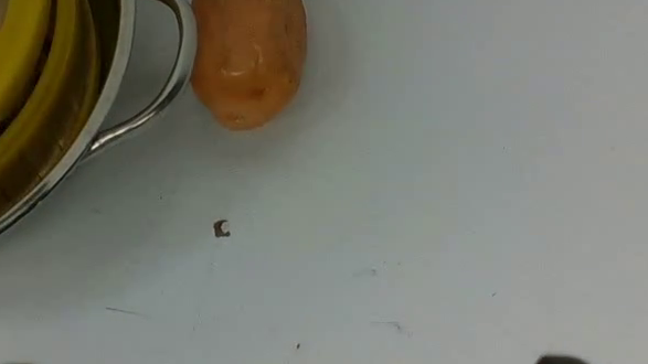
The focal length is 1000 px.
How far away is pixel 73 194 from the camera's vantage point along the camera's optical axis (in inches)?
20.25

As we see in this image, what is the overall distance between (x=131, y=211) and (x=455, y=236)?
16.5 centimetres

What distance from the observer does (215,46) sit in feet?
1.592

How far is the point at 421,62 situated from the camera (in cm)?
54.5

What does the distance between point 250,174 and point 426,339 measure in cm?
12.3

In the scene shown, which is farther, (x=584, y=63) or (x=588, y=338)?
(x=584, y=63)

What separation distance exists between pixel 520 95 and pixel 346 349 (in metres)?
0.165

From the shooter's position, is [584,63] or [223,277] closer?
[223,277]

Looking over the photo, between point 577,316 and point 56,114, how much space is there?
0.868 feet

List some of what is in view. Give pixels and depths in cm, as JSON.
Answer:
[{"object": "pot", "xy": [112, 24], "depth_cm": 47.9}]

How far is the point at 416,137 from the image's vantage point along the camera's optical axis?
0.528m

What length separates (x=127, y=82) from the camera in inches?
21.31

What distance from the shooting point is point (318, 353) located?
0.482 metres

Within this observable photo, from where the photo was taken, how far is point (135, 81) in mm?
541

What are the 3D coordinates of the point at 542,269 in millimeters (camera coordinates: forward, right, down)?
(499, 106, 43)

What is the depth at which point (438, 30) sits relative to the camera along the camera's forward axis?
55.3 centimetres

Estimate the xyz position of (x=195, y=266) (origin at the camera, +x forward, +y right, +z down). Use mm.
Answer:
(500, -64, 43)
